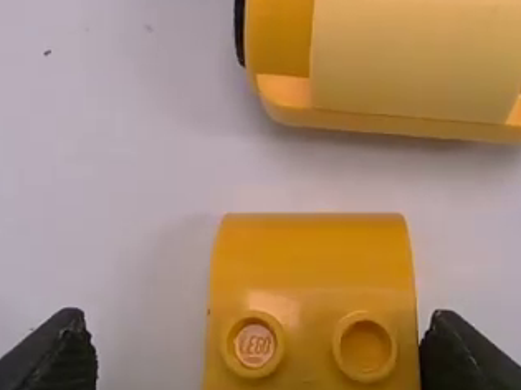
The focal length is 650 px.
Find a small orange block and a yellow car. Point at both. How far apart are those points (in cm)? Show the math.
Small orange block: pixel (311, 263), depth ≈ 9.5 cm
Yellow car: pixel (422, 25), depth ≈ 10.1 cm
Gap across the image ≈ 4.0 cm
Depth gap = 10.1 - 9.5 = 0.6 cm
Total distance = √(gap across the image² + depth gap²) = √(4.0² + 0.6²) = 4.0 cm
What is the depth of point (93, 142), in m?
0.135
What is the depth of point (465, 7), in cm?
9.9
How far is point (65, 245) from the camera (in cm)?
12.7
